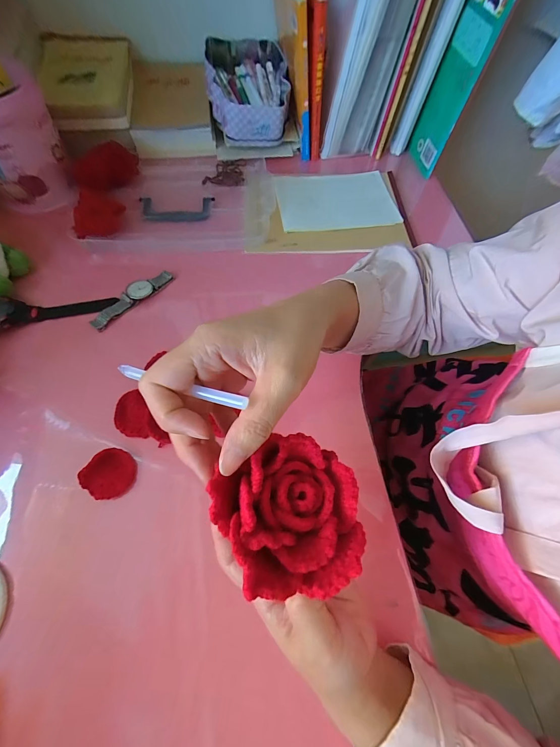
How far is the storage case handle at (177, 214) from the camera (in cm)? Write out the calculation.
Edge pixels: (142, 210), (211, 209)
Actual size: about 10.5 cm
Size in the image = sqrt((211 - 142)^2 + (210 - 209)^2) = 69 px
Focal length: about 300 px
Distance = focal length * actual size / size in the image = 300 * 10.5 / 69 = 45.7 cm
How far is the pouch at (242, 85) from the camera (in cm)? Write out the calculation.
Edge pixels: (247, 39), (247, 147)
Actual size: about 18.6 cm
Size in the image = 147 - 39 = 108 px
Distance = focal length * actual size / size in the image = 300 * 18.6 / 108 = 51.7 cm
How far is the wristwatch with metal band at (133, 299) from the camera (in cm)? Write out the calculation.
Edge pixels: (91, 324), (168, 271)
Actual size: about 11.9 cm
Size in the image = sqrt((168 - 91)^2 + (324 - 271)^2) = 93 px
Distance = focal length * actual size / size in the image = 300 * 11.9 / 93 = 38.4 cm
